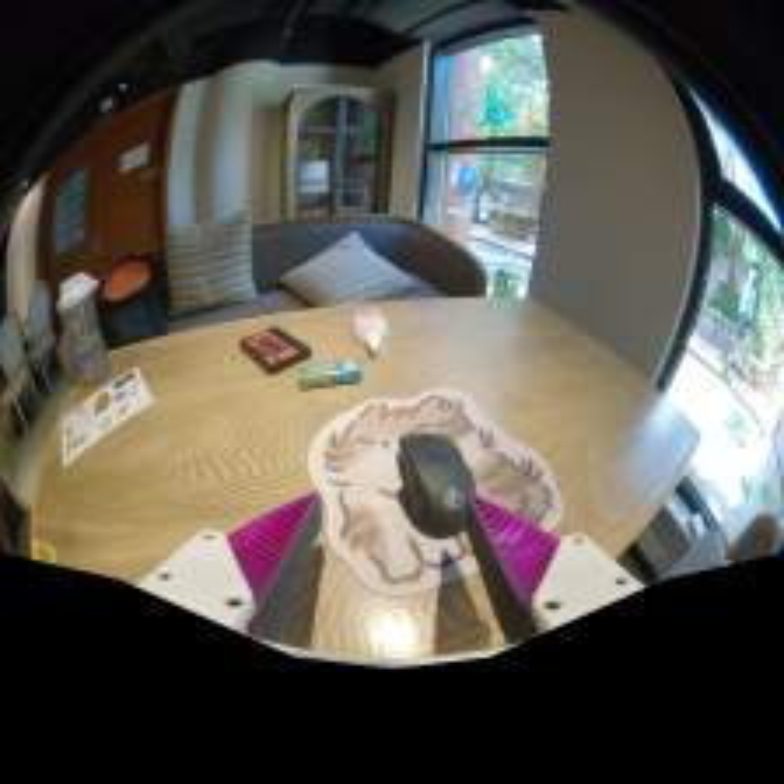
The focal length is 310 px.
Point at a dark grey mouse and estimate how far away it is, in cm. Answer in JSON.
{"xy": [435, 481], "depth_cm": 25.7}
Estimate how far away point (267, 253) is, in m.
1.238
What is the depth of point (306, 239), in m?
1.290
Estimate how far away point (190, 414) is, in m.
0.353
